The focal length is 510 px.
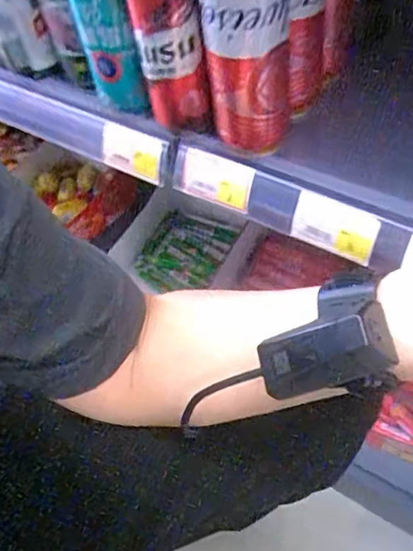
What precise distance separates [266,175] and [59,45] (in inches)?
9.78

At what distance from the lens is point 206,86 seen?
1.402 feet

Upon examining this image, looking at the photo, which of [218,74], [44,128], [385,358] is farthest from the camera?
[44,128]

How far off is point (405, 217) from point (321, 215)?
67 millimetres

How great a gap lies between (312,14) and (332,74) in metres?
0.071

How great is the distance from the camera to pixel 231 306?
339 millimetres

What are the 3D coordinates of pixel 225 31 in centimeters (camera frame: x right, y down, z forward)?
(1.5, -16.9, 36.7)

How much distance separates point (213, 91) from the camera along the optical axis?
1.369ft

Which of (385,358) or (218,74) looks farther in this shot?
(218,74)

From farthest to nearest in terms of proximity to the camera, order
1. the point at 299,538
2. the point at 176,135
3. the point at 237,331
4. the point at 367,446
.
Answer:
the point at 299,538, the point at 367,446, the point at 176,135, the point at 237,331

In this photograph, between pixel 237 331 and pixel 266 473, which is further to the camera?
pixel 266 473

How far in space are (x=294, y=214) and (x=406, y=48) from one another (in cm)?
25.5

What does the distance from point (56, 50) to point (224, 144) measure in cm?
21.0

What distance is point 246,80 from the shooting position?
0.378 metres

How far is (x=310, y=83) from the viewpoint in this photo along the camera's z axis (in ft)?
1.543

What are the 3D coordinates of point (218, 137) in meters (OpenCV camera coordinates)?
(0.011, -0.118, 0.450)

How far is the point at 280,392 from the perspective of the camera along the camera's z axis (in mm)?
263

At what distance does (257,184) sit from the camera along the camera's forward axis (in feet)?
1.456

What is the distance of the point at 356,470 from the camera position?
662 millimetres

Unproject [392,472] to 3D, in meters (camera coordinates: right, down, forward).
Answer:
(0.242, 0.256, 0.635)

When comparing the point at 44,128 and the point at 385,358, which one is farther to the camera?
the point at 44,128

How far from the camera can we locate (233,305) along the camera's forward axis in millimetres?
339

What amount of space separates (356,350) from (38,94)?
1.519 ft
